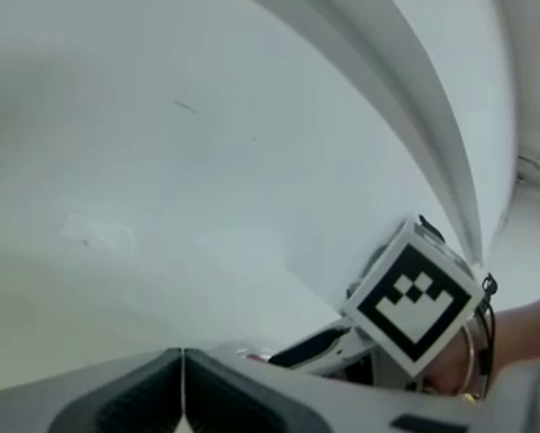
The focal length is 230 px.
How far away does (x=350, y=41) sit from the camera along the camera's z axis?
1.977 ft

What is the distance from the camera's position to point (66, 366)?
12.3 centimetres

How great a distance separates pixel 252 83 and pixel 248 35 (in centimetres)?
10.5

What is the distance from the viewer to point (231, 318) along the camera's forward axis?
1.107 ft

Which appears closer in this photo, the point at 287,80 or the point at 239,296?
the point at 239,296

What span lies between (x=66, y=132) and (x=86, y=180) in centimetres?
9.7

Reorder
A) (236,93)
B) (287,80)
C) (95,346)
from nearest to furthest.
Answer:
1. (95,346)
2. (236,93)
3. (287,80)

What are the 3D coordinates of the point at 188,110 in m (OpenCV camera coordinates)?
(-0.147, -0.210, 0.418)

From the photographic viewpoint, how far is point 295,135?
58.6cm

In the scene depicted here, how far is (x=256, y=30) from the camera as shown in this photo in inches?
17.65

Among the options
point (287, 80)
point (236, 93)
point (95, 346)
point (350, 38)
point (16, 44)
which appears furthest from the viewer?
point (350, 38)

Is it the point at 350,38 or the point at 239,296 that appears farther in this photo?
the point at 350,38

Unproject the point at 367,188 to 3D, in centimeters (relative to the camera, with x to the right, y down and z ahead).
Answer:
(33.1, -9.5, 82.5)

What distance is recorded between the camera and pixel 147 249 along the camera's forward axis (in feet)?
1.238

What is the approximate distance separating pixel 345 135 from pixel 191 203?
481mm

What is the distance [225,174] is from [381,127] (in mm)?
573

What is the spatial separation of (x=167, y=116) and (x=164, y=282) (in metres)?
0.306

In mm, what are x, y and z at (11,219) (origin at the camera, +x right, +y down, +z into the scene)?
(-391, -3, 221)

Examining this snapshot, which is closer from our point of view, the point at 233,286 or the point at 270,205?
the point at 233,286

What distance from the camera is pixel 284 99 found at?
0.538 meters

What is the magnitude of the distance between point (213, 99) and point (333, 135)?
0.355 metres

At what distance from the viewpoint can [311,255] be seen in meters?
0.768

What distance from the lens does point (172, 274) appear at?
35.3 centimetres
